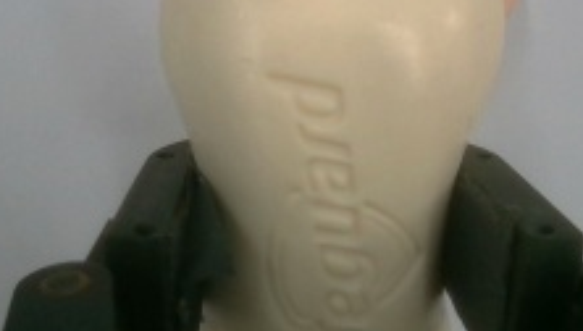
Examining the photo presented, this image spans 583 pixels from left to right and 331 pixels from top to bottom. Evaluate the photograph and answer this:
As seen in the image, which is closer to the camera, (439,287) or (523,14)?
(439,287)

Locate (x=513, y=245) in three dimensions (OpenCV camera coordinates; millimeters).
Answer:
(28, 10, 74)

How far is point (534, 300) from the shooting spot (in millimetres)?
74

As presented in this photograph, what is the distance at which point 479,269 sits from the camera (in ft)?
0.270

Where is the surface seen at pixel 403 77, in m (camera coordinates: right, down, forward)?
(0.015, -0.012, 0.075)

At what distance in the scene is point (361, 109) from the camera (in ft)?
0.247

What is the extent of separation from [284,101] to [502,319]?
40mm

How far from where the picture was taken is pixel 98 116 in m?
0.168

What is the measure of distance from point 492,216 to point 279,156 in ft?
0.098

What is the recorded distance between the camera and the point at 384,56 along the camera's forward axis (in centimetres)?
7.4

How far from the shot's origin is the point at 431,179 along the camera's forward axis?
8.3 cm

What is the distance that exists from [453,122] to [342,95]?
1.8 centimetres

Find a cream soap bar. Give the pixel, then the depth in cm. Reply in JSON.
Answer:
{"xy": [332, 145], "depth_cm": 7.6}

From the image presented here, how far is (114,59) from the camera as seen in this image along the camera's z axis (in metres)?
0.168

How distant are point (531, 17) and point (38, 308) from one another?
177mm

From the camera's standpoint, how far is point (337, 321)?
0.083 metres

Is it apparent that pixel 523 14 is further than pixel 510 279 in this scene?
Yes
